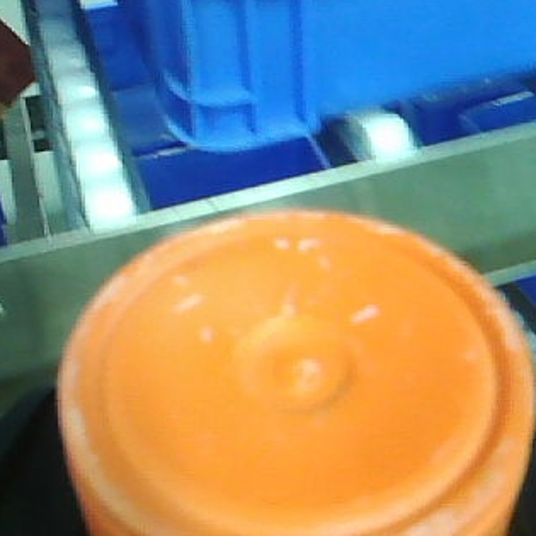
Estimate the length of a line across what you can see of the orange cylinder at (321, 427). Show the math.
Actual size ≈ 4.6 cm
Edges: (60, 427), (535, 427)
Size in pixels = 535 - 60 = 475 px
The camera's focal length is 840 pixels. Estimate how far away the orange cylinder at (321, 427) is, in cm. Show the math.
Depth = focal length × actual size / size in pixels = 840 × 4.6 / 475 = 8.1 cm
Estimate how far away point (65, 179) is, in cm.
43.9
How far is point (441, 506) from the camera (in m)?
0.076
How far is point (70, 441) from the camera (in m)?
0.082
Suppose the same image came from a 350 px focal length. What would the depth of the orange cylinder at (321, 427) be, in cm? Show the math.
Depth = focal length × actual size / size in pixels = 350 × 4.6 / 475 = 3.4 cm
